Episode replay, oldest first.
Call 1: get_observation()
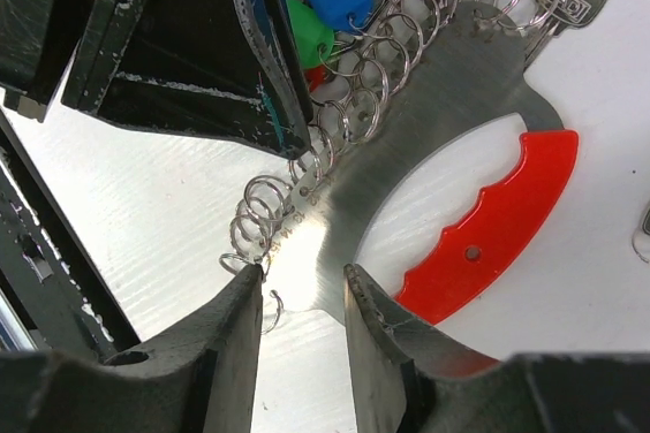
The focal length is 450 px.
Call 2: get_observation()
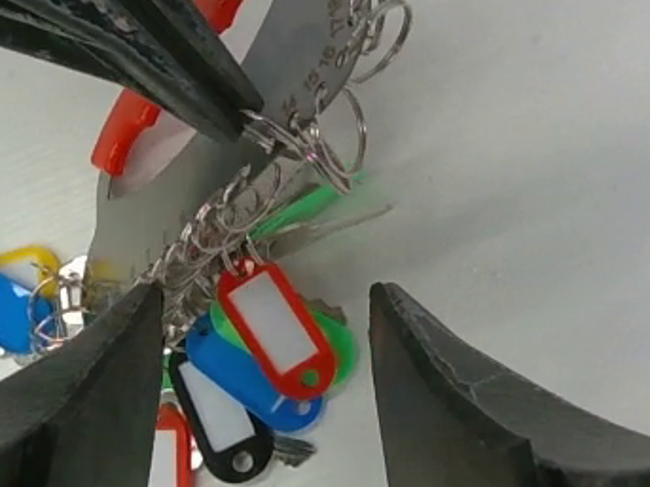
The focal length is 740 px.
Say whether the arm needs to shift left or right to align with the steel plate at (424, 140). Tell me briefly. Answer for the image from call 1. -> Right!
